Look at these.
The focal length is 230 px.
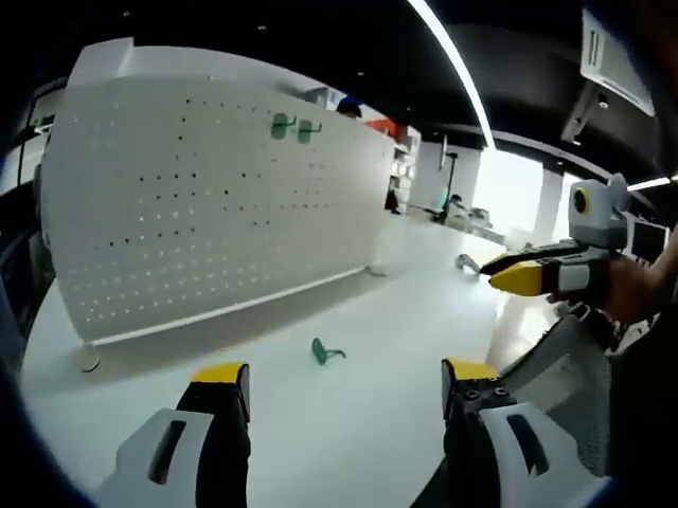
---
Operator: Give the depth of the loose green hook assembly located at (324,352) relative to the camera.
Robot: 293 millimeters.
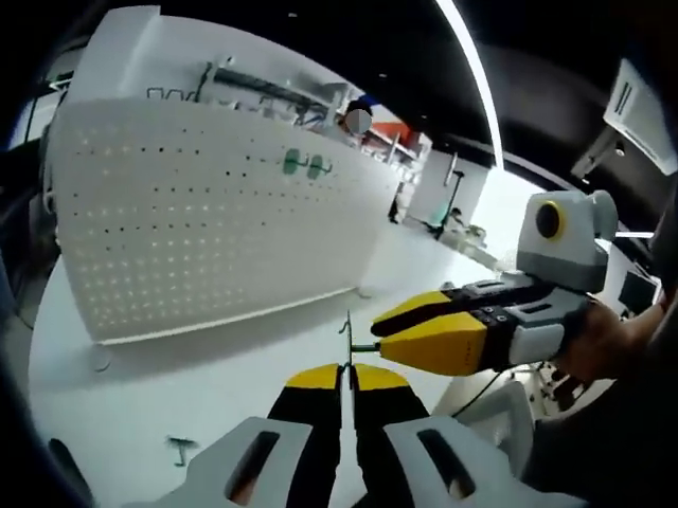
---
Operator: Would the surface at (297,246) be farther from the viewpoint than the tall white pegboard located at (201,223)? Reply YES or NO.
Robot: YES.
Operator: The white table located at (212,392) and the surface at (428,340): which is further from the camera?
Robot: The white table located at (212,392).
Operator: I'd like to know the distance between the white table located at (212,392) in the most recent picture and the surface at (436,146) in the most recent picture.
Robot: 5925 millimeters.
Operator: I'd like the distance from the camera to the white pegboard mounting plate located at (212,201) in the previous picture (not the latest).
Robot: 273 millimeters.
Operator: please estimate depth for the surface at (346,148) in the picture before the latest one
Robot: 422 millimeters.
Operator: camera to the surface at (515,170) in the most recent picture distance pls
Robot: 4010 millimeters.
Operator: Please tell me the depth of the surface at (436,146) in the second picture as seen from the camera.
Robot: 4715 millimeters.
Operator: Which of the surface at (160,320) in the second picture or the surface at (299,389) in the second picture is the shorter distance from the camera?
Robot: The surface at (299,389) in the second picture.
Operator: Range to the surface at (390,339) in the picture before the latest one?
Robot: 361 millimeters.
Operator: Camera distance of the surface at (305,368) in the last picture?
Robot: 366 millimeters.
